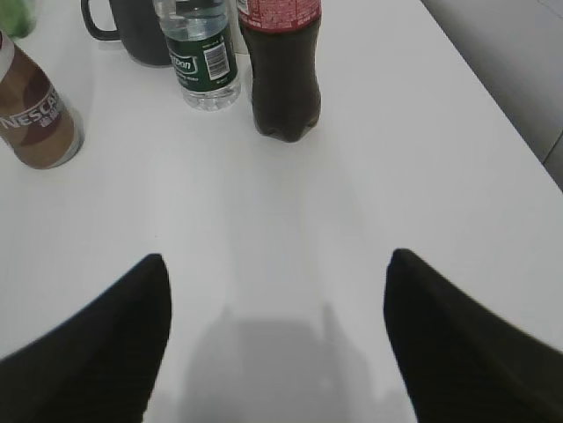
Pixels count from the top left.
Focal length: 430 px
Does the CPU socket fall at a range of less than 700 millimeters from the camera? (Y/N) This photo doesn't show any CPU socket.
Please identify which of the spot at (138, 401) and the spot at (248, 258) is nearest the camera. The spot at (138, 401) is nearer.
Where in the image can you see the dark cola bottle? (280, 66)
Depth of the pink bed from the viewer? I can't tell, because I don't see any pink bed.
